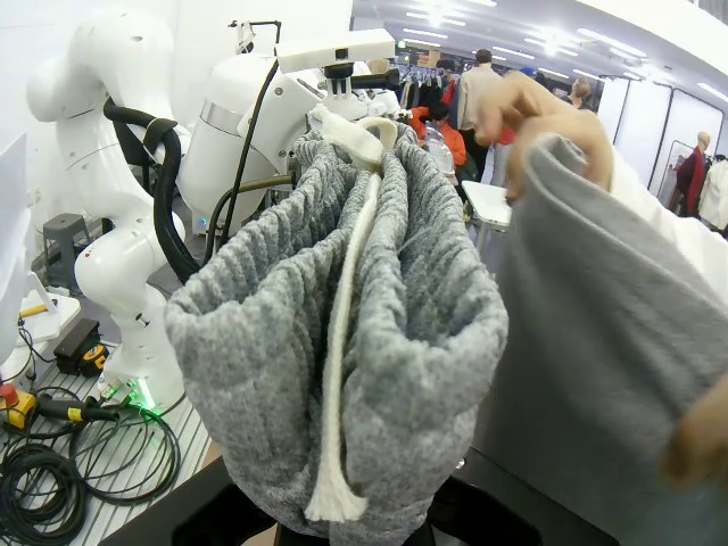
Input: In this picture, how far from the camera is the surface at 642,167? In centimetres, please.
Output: Approximately 435.4 cm.
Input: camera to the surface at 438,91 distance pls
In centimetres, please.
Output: Its depth is about 366.2 cm.
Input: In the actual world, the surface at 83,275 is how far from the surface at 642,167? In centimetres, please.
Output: Roughly 576.9 cm in a straight line.
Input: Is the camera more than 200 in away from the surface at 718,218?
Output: no
